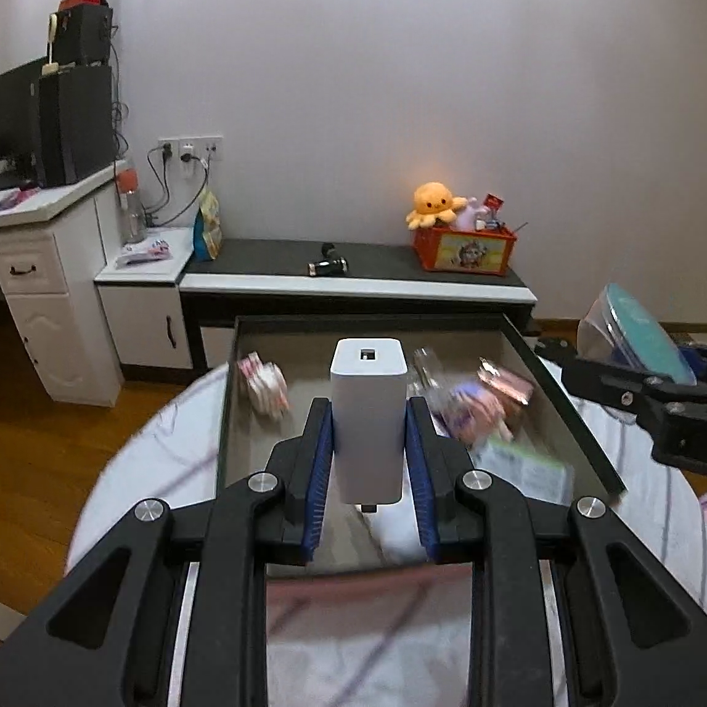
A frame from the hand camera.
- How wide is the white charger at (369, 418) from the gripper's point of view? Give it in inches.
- Approx. 0.8 inches
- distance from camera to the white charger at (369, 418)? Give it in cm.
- Approx. 10.8 centimetres
